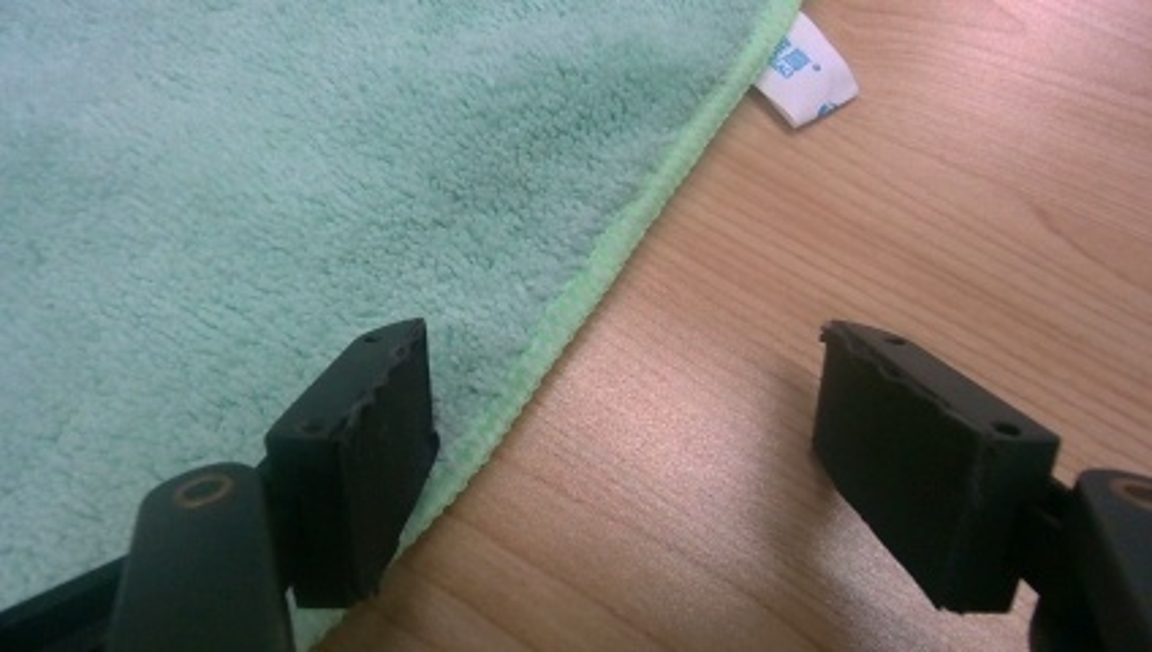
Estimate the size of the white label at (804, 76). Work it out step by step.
True size ≈ 2.0 cm
Edges: (777, 46), (833, 109)
Size in the image = √((833 - 777)² + (109 - 46)²) = 84 px
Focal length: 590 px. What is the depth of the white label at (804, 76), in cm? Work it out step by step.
Distance = focal length × true size / size in the image = 590 × 2.0 / 84 = 14.0 cm
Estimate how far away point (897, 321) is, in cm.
11.4
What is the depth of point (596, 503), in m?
0.102
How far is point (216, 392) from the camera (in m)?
0.093
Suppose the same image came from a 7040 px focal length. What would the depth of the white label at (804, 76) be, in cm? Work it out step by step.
Distance = focal length × true size / size in the image = 7040 × 2.0 / 84 = 167.6 cm
